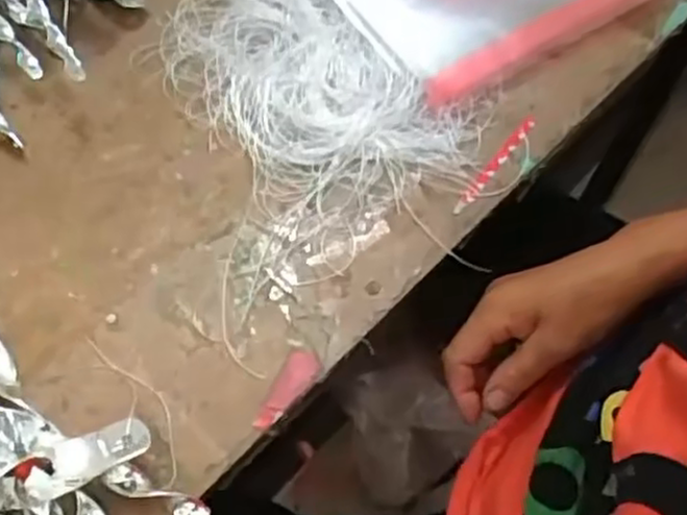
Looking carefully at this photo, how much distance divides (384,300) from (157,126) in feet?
0.627

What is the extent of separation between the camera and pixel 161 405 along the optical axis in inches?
15.58

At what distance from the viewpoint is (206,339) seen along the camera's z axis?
1.372 feet

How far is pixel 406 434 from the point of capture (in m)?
1.088

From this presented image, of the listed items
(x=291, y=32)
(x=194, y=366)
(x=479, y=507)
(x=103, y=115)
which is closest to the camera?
(x=194, y=366)

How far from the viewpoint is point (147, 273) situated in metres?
0.441

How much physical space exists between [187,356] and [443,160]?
206mm

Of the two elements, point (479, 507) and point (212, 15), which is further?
point (212, 15)

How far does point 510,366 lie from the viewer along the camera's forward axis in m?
0.457

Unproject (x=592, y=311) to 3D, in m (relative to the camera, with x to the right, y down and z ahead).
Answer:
(0.137, 0.029, 0.435)

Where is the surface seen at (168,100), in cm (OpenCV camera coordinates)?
(-11.9, -10.7, 51.2)

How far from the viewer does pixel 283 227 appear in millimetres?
462

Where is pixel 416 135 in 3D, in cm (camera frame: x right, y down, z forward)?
(4.7, -8.0, 50.3)

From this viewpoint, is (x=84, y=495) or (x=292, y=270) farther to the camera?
(x=292, y=270)

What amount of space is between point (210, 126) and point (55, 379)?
0.195 m

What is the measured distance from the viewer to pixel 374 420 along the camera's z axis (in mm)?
963

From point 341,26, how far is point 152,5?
14.7 cm

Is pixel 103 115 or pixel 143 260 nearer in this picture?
pixel 143 260

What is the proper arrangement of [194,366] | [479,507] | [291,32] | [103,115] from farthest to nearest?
[291,32] > [103,115] > [479,507] > [194,366]

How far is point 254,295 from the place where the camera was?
0.435m

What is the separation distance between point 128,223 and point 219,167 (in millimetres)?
70

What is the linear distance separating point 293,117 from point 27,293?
0.201 metres

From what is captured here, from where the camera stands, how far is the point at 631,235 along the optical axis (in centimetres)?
45.4
